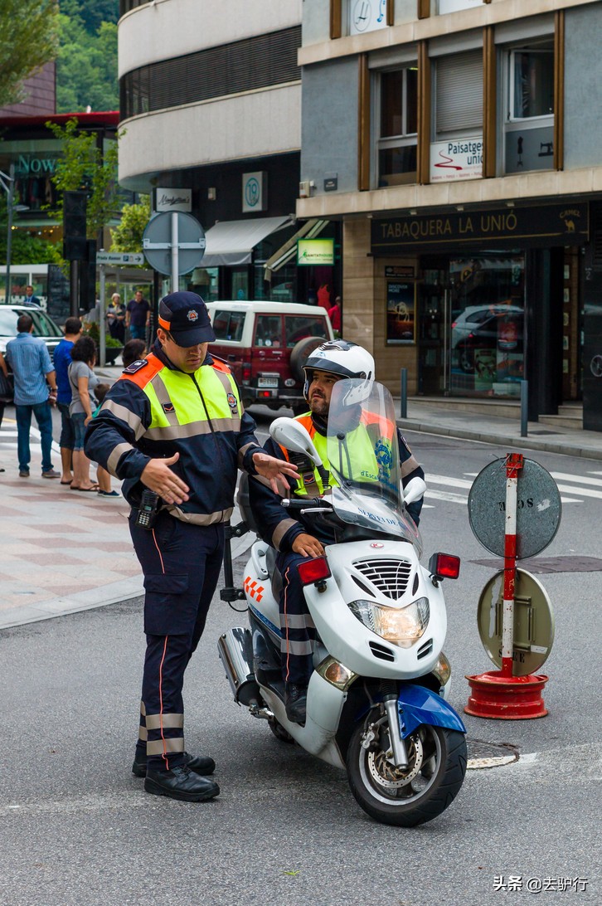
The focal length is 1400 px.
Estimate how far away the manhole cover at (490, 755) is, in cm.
577.7
